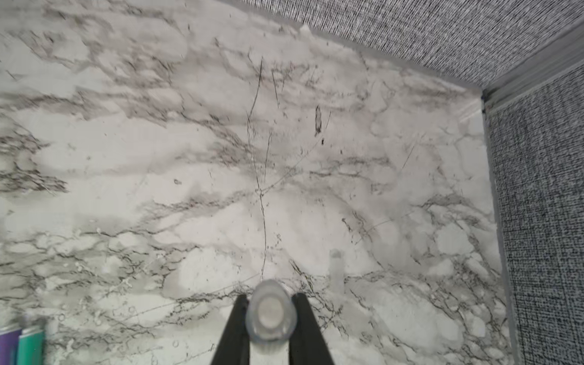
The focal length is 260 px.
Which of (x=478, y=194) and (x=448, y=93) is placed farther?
(x=448, y=93)

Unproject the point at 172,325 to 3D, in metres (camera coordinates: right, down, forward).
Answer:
(-0.120, 0.133, 0.255)

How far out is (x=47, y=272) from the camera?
23.7 cm

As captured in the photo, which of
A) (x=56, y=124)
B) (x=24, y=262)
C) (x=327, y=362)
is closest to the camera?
(x=327, y=362)

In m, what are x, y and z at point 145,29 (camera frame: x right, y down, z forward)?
(-0.206, -0.200, 0.332)

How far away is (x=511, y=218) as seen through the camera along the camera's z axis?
0.46m

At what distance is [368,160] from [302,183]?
0.348ft

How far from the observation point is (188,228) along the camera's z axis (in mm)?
282

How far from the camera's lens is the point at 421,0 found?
0.39 metres

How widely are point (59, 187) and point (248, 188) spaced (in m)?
0.20

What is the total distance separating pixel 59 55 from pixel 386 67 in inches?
18.55

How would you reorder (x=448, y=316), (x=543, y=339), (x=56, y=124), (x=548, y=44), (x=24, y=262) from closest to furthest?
(x=24, y=262) → (x=56, y=124) → (x=448, y=316) → (x=543, y=339) → (x=548, y=44)

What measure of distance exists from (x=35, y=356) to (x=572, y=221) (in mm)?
631

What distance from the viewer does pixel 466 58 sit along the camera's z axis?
0.46 m

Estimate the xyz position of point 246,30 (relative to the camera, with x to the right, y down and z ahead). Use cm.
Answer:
(-7.1, -21.9, 37.7)

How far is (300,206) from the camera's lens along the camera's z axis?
12.79 inches

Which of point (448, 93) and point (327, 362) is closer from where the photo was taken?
point (327, 362)

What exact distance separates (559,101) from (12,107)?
746 millimetres

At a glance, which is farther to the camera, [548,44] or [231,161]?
[548,44]

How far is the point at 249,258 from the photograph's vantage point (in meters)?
0.29

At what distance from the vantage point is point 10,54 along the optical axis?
0.903ft

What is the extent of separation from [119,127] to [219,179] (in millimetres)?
132

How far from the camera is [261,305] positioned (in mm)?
76
